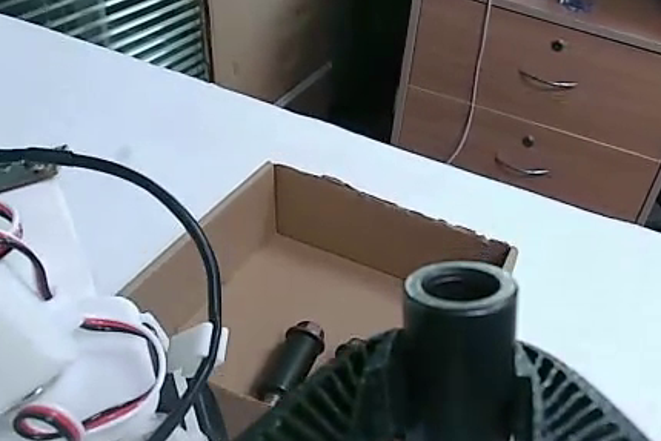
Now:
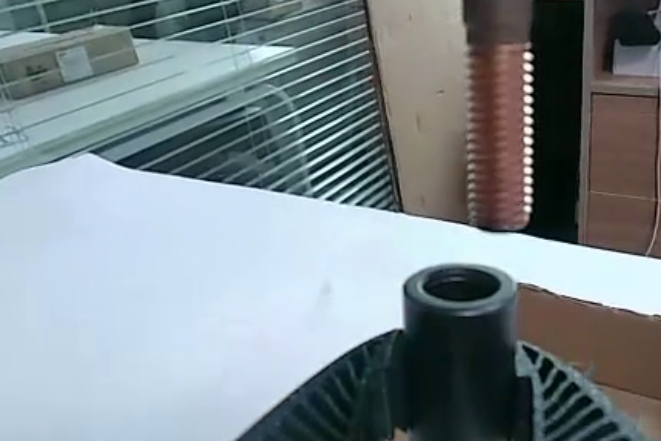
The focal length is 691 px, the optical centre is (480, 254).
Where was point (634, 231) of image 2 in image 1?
[445, 131]
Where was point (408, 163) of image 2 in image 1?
[223, 23]
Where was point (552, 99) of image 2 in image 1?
out of view
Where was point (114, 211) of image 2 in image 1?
out of view
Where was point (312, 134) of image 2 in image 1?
out of view
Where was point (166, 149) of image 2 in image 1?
out of view
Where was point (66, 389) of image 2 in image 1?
out of view
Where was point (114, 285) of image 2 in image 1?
out of view
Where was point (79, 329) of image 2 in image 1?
out of view
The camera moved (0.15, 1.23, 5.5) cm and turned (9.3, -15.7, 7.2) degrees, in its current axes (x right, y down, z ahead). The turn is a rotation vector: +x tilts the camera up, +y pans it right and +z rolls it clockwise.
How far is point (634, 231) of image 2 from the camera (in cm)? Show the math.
Match in image 1: (445, 131)
Lens distortion: small
Corrected for the turn = (445, 131) rotated by (-9.3, 15.7, -7.2) degrees = (628, 237)
Disparity in x = 628 − 634 = -6 px, too small to triangulate
Depth by eye ≈ 165.3 cm
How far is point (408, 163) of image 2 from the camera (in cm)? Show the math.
Match in image 1: (223, 23)
Lens distortion: small
Corrected for the turn = (223, 23) rotated by (-9.3, 15.7, -7.2) degrees = (411, 172)
Disparity in y = 172 − 163 = 9 px, too small to triangulate
Depth by eye ≈ 168.5 cm
